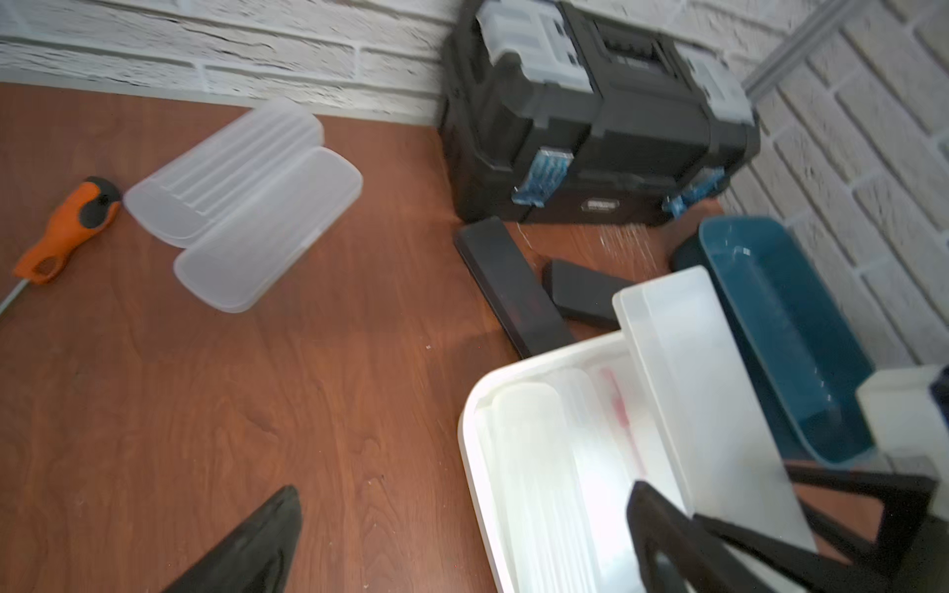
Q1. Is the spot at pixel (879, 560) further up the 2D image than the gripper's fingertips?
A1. Nope.

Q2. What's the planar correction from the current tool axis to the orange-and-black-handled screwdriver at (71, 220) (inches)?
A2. left 13.8, up 0.8

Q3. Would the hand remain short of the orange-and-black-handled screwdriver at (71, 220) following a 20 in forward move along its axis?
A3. Nope.

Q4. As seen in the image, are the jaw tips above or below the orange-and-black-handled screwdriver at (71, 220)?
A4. Below.

